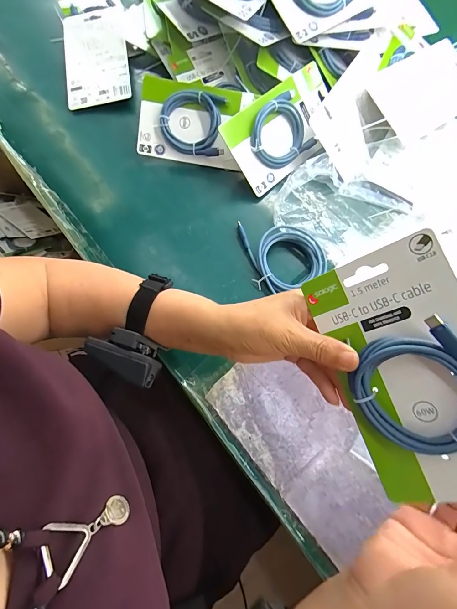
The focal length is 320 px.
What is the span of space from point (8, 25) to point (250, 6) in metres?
0.506

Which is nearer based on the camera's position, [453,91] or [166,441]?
[166,441]

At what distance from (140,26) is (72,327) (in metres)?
0.524

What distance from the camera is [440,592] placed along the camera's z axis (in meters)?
0.204

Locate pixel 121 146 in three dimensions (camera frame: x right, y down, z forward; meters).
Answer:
(-0.157, -0.232, 0.466)

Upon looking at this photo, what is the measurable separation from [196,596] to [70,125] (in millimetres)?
656

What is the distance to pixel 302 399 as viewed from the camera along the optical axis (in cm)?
34.6

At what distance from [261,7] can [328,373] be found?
454mm

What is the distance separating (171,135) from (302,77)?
0.638 feet

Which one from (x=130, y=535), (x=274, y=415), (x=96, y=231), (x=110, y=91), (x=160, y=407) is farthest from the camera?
(x=110, y=91)

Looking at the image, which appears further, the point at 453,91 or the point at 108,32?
the point at 108,32

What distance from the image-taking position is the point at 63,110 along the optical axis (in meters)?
0.496

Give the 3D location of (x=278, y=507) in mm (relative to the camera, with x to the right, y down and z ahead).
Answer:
(49, 200, 313)

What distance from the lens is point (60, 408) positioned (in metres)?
0.192

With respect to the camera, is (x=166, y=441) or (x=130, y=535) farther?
(x=166, y=441)

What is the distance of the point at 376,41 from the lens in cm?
45.5

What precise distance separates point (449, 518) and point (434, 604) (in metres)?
0.076

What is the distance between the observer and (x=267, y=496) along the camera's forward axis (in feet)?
1.037

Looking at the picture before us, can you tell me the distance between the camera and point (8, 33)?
0.597m

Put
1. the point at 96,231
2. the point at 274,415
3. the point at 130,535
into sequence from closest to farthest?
the point at 130,535 → the point at 274,415 → the point at 96,231

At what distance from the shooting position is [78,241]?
427mm

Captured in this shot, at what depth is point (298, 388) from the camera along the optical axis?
13.77 inches

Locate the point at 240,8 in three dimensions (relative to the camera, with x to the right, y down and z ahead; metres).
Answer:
(0.014, -0.352, 0.379)
